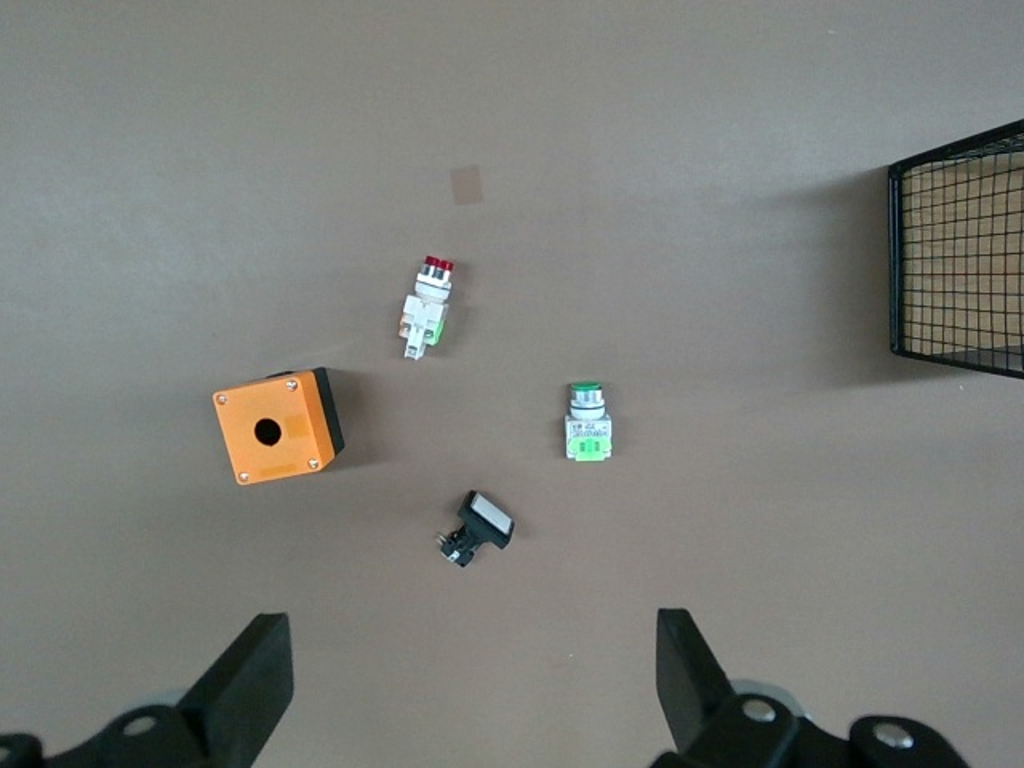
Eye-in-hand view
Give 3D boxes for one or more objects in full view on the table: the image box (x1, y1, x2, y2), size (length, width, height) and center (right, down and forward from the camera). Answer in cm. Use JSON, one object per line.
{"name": "orange box", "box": [213, 368, 344, 485], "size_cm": [7.9, 7.8, 6.5], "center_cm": [-18.6, 3.0, 51.4]}

